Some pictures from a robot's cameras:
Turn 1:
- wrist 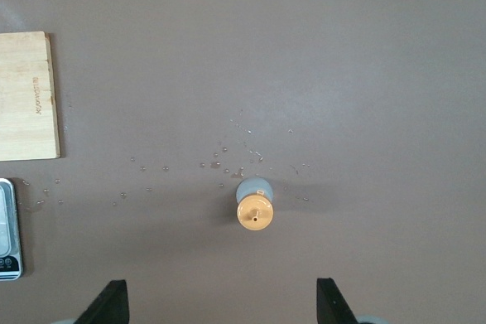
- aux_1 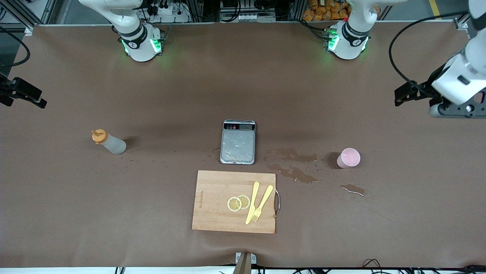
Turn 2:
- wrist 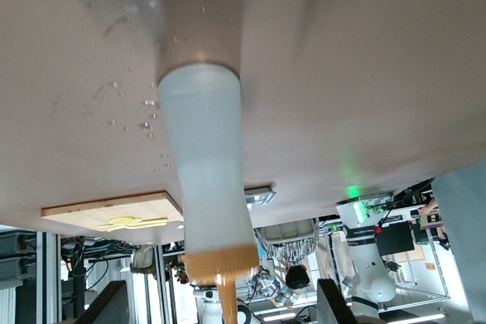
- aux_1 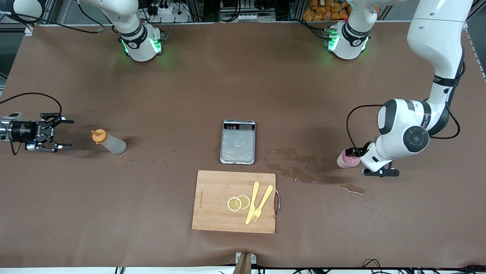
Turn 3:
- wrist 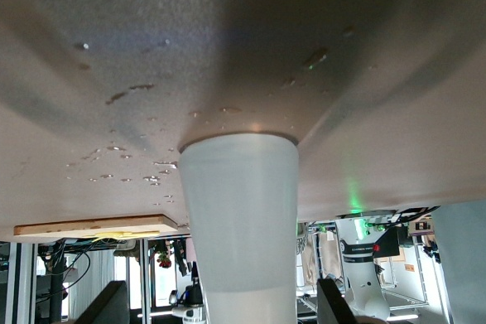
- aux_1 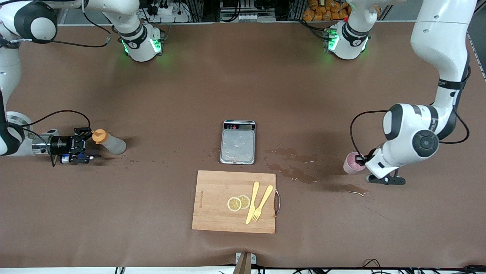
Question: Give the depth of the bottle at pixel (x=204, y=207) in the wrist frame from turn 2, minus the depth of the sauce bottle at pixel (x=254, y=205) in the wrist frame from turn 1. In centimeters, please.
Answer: -24.2

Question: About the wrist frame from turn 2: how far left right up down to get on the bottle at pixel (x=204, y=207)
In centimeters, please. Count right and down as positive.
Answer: [-1.6, -2.4]

